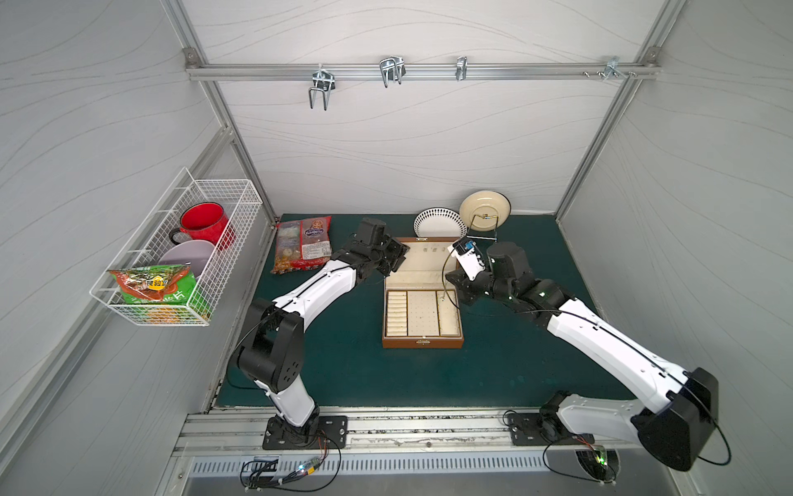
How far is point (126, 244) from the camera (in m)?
0.573
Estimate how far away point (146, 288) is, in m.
0.538
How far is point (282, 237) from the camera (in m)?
1.113
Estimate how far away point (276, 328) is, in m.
0.510
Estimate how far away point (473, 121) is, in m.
0.964
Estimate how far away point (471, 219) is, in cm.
108.4
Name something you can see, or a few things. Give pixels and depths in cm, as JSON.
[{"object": "red snack bag", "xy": [305, 243], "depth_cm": 109.4}, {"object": "cream plate", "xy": [482, 211], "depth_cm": 105.5}, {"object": "white wire basket", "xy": [176, 270], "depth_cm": 55.8}, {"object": "wire plate stand", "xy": [467, 235], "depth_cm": 113.6}, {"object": "grey plate in basket", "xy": [197, 253], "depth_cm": 65.2}, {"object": "red mug", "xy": [204, 220], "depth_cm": 66.3}]
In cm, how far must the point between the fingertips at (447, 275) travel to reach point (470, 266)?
11.0
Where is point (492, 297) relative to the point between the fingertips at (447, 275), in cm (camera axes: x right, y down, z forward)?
8.3, 3.4, -11.5
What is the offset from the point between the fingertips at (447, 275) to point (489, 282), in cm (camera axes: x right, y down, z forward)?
7.2, 0.1, -12.8
